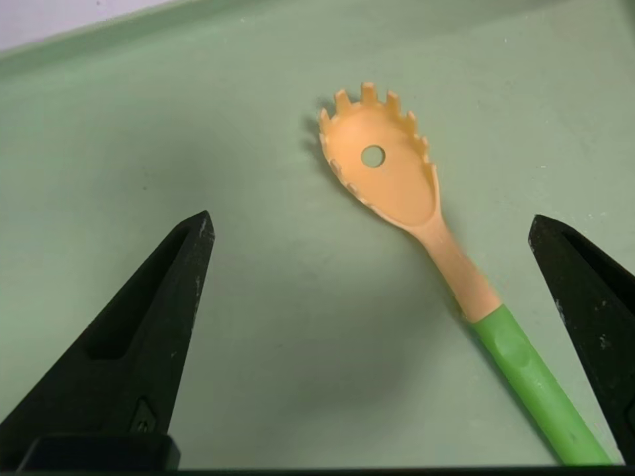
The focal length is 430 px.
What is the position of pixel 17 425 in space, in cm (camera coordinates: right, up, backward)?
(-4.4, -2.8, -6.4)

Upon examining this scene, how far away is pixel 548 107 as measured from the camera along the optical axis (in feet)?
0.571

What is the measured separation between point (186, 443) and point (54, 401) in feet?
0.377

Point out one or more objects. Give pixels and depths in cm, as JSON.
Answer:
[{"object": "pasta spoon", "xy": [403, 178], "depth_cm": 16.9}]

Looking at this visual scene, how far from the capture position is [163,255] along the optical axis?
100mm

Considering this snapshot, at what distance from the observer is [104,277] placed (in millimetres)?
182

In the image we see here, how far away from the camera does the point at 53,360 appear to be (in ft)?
0.587

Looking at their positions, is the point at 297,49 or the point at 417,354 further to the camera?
the point at 297,49

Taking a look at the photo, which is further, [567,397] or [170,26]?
[170,26]

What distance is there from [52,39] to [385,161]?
0.158 meters

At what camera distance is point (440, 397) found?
161 mm

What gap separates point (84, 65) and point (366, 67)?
128 millimetres

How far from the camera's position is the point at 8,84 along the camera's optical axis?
200 mm

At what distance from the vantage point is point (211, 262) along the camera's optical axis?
0.178m

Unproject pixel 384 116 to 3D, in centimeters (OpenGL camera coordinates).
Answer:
(2.8, 5.0, -17.3)

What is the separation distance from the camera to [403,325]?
0.546ft

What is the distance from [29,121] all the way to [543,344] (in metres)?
0.239
